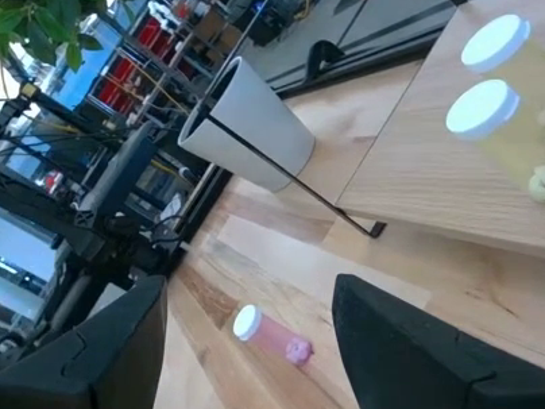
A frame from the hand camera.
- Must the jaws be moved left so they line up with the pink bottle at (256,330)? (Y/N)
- N
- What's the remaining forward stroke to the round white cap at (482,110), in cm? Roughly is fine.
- About 9 cm, forward only.
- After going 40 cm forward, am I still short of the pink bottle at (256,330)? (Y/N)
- N
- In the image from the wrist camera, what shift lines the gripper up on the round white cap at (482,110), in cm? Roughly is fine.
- 10 cm right and 4 cm up.
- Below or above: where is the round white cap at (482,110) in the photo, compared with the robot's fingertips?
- In the photo, the round white cap at (482,110) is above the robot's fingertips.
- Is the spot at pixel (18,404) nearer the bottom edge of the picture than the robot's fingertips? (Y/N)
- Y.
